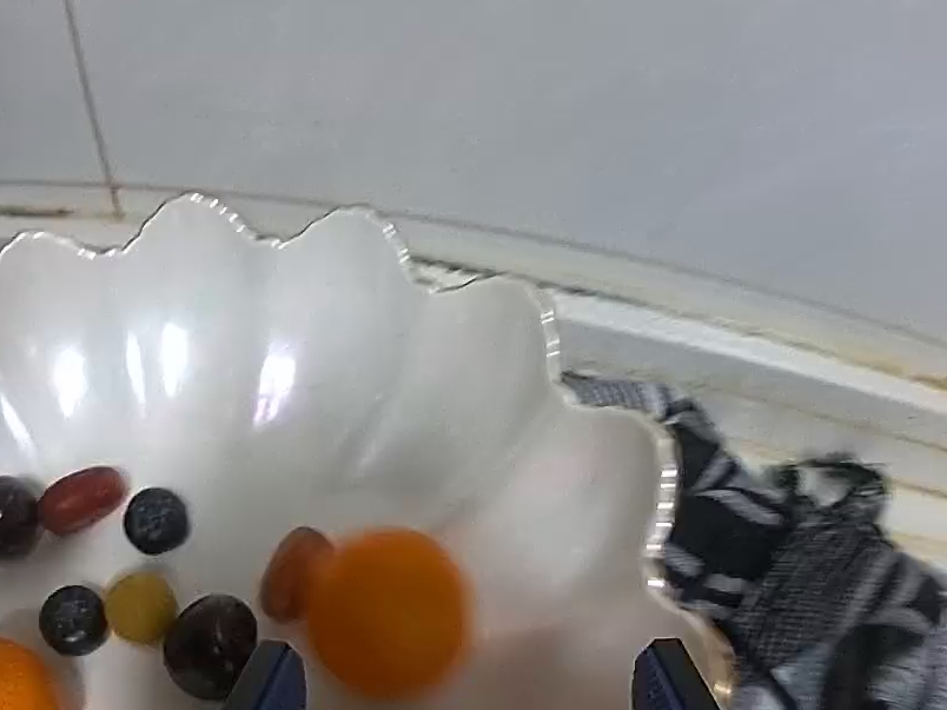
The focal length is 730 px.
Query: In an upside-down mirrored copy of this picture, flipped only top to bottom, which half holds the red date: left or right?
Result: left
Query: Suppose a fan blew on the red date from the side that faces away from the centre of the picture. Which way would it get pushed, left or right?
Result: right
